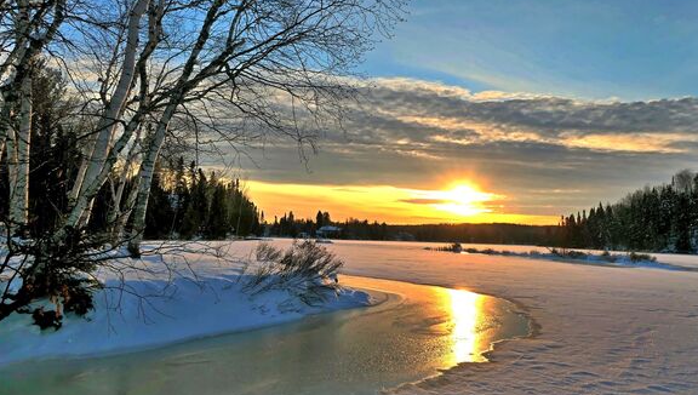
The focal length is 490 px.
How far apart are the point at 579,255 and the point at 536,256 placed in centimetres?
383

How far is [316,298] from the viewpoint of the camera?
12.4 m

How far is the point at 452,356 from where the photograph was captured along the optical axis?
289 inches

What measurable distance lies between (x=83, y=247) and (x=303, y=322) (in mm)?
6516

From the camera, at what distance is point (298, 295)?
11918 mm

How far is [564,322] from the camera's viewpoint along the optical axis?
10064 millimetres

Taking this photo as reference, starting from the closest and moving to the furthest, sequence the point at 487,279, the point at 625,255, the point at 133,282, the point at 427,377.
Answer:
the point at 427,377 < the point at 133,282 < the point at 487,279 < the point at 625,255

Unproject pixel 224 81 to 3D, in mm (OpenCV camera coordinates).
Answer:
(-1638, -1526, 6515)

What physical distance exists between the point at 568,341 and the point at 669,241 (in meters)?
85.3

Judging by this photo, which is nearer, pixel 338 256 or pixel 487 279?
pixel 487 279

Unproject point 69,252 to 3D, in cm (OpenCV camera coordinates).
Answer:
(-244, 48, 433)

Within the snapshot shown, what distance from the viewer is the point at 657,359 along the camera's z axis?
703 centimetres

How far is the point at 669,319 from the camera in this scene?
34.4 ft

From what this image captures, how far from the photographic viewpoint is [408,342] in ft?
27.2

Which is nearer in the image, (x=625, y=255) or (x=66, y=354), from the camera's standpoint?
(x=66, y=354)

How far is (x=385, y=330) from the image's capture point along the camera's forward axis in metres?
9.39

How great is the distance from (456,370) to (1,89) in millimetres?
6877

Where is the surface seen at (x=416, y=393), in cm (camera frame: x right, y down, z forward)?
(76, 221, 553)

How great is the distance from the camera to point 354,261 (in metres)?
30.2

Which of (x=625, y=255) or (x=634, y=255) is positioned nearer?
(x=634, y=255)

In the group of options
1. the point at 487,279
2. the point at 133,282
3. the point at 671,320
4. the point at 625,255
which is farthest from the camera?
the point at 625,255

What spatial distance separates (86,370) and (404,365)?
4.17 meters

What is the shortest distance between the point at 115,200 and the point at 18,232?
318 inches
